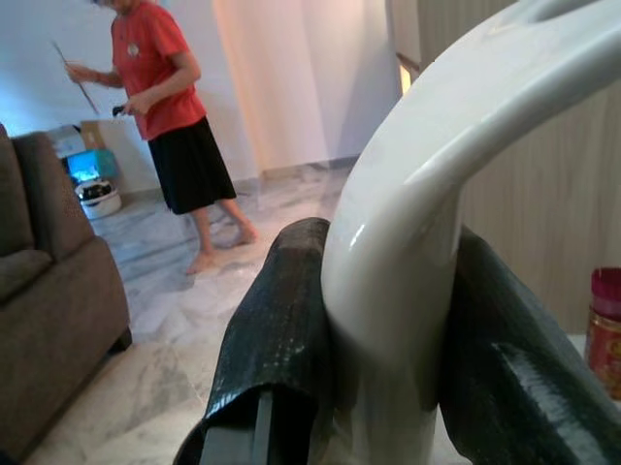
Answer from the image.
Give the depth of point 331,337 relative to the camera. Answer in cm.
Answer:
Around 6.2 centimetres.
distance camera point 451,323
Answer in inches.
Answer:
Approximately 2.5 inches.
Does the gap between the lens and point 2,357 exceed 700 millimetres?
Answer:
Yep
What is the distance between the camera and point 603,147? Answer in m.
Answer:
Close to 0.860 metres.
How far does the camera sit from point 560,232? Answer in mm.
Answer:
Roughly 953 millimetres.
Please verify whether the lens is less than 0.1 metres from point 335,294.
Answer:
Yep
